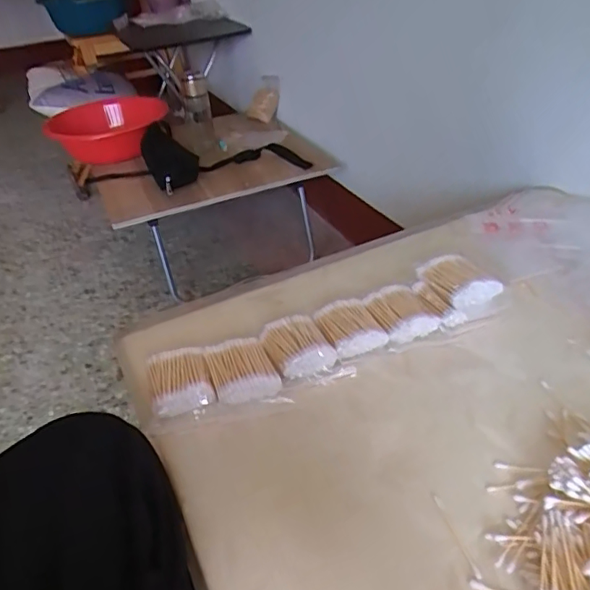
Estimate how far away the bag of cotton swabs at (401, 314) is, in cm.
58.9
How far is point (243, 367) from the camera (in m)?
0.528
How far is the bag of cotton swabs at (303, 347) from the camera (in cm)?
55.8
